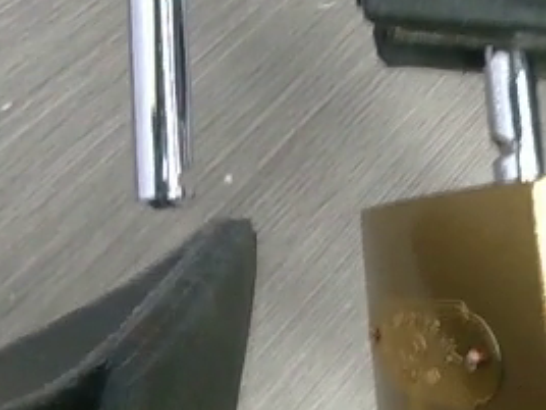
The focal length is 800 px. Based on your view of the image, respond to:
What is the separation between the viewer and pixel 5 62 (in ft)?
1.124

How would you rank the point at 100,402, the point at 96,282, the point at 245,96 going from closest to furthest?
the point at 100,402 → the point at 96,282 → the point at 245,96

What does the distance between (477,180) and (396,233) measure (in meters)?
0.246

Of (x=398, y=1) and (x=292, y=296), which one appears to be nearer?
(x=398, y=1)

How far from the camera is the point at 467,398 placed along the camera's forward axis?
12.0cm

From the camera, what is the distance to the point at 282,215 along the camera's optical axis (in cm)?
34.8

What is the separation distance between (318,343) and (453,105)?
0.129 metres

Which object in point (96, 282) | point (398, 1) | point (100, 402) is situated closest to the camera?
point (100, 402)

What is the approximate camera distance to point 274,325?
33.7cm

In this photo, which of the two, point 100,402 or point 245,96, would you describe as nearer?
point 100,402

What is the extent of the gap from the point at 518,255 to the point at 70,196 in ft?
0.829

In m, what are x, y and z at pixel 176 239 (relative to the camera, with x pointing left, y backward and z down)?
(0.038, -0.338, 0.014)

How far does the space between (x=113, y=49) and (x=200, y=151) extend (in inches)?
2.24

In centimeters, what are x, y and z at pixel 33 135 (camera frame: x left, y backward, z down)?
(9.3, -33.8, -2.8)

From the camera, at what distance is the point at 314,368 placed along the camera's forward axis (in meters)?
0.336

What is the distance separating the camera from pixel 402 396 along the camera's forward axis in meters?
0.136

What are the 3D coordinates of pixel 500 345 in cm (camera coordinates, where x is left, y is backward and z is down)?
(-3.3, -11.3, 2.0)

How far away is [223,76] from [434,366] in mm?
249

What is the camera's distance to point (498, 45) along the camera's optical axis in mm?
110

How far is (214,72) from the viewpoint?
0.357 metres

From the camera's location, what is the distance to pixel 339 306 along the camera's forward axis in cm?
34.4

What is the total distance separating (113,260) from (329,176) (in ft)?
0.313

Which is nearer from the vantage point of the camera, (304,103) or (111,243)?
(111,243)
